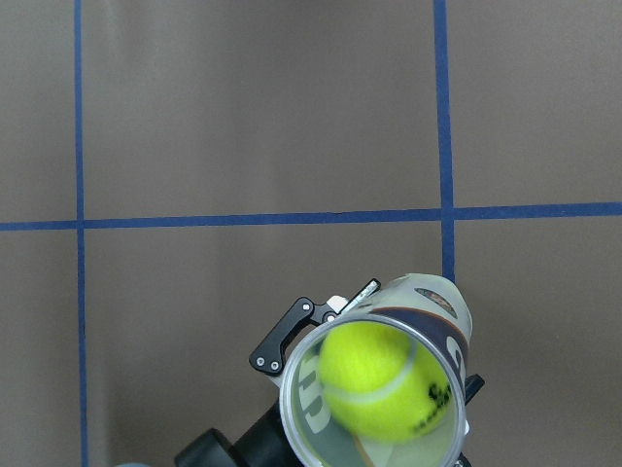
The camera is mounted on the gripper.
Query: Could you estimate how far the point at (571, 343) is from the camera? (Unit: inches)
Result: 13.4
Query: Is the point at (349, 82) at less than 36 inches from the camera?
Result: yes
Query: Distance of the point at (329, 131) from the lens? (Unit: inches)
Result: 16.0
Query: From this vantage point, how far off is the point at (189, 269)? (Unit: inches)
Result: 18.1
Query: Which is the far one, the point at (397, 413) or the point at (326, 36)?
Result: point at (326, 36)
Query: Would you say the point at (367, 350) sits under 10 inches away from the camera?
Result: yes
